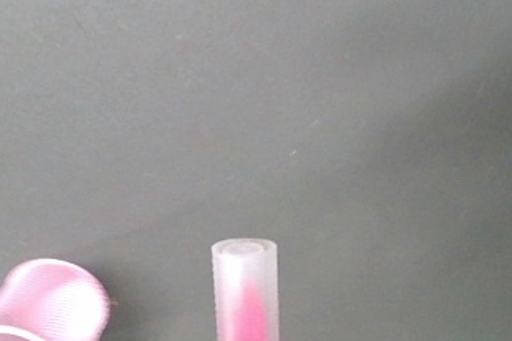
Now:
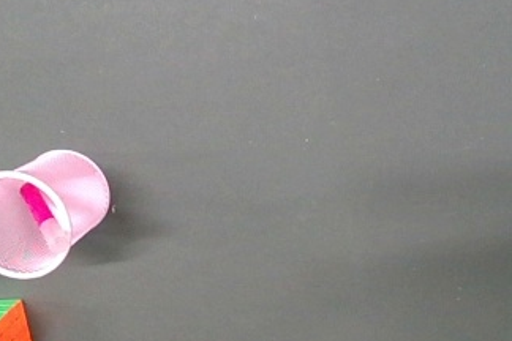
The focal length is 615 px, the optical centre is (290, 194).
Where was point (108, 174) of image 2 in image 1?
[92, 269]
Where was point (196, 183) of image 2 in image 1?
[190, 243]
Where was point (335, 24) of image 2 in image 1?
[274, 9]
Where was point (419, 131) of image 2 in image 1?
[418, 95]
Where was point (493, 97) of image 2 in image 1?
[492, 23]
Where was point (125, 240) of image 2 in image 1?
[140, 328]
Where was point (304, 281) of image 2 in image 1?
[349, 301]
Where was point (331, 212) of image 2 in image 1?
[350, 219]
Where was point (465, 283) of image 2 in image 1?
out of view
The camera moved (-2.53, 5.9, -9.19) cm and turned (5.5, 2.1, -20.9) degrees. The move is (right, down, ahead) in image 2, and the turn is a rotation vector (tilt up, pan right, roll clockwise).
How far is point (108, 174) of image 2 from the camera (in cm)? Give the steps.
Match in image 1: (92, 269)
Lens distortion: small
With the camera's turn undone = (92, 269) rotated by (-5.5, -2.1, 20.9) degrees = (40, 248)
Parallax in y = 248 - 174 = 74 px
Pixels from centre = 248 - 194 = 54 px
Depth = (focal length · move down - pixels from centre · move ahead) / parallax = (615 · 5.9 - 54 · (-9.19)) / 74 = (3628.5 - (-496.26)) / 74 = 4124.76 / 74 = 55.7 cm
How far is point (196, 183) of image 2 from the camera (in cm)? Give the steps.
Match in image 1: (190, 243)
Lens distortion: small
With the camera's turn undone = (190, 243) rotated by (-5.5, -2.1, 20.9) degrees = (144, 258)
Parallax in y = 258 - 183 = 75 px
Pixels from centre = 258 - 194 = 64 px
Depth = (focal length · move down - pixels from centre · move ahead) / parallax = (615 · 5.9 - 64 · (-9.19)) / 75 = (3628.5 - (-588.16)) / 75 = 4216.66 / 75 = 56.2 cm
